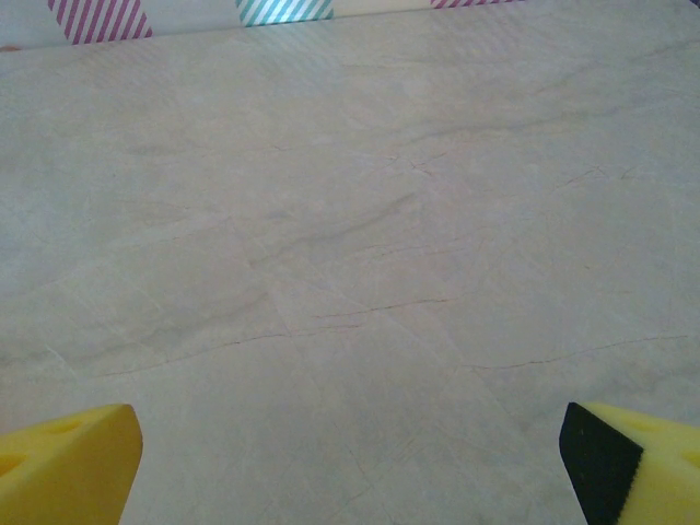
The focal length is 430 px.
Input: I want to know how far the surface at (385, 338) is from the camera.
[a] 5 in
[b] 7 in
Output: [b]
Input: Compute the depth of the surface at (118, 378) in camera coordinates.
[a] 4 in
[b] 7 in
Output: [b]
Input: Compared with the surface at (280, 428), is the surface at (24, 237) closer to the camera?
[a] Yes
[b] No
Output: [b]
